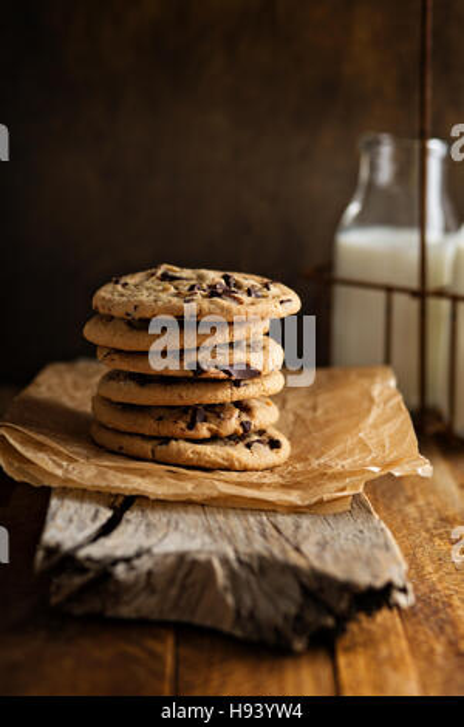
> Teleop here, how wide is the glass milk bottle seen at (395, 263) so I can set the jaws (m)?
0.066
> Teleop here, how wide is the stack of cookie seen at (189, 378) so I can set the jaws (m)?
0.098
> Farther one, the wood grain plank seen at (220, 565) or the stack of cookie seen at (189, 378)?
stack of cookie
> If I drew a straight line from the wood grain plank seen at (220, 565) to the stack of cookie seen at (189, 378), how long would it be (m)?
0.113
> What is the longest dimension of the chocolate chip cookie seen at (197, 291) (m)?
0.092
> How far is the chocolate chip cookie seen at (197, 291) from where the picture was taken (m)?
0.613
